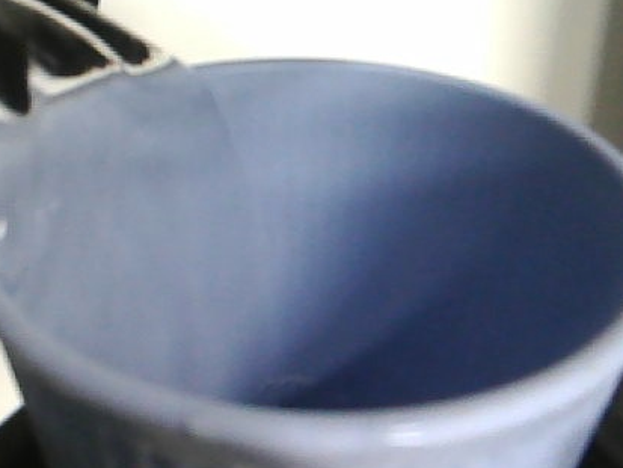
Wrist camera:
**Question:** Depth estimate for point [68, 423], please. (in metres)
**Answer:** ~0.066 metres

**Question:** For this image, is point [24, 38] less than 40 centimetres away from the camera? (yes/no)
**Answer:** yes

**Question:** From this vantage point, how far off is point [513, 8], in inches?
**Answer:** ~13.5 inches

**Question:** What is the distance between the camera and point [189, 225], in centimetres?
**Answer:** ~12.0 centimetres

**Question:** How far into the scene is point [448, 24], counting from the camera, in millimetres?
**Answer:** ~348 millimetres

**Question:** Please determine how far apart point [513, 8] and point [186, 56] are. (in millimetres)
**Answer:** ~160 millimetres

